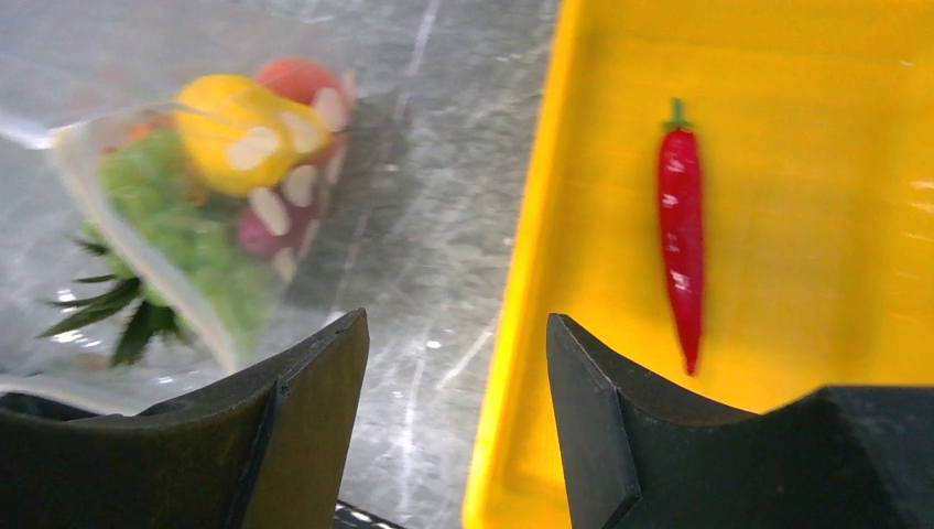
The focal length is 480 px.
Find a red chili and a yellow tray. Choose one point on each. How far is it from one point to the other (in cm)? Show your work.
Red chili: pixel (679, 160), depth ≈ 31.1 cm
Yellow tray: pixel (799, 76), depth ≈ 33.0 cm
Offset in the image plane ≈ 11.2 cm
Depth offset = 33.0 - 31.1 = 1.9 cm
Straight-line distance = √(offset in the image plane² + depth offset²) = √(11.2² + 1.9²) = 11.4 cm
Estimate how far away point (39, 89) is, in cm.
45.2
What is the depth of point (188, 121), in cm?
25.2
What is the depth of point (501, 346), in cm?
28.8
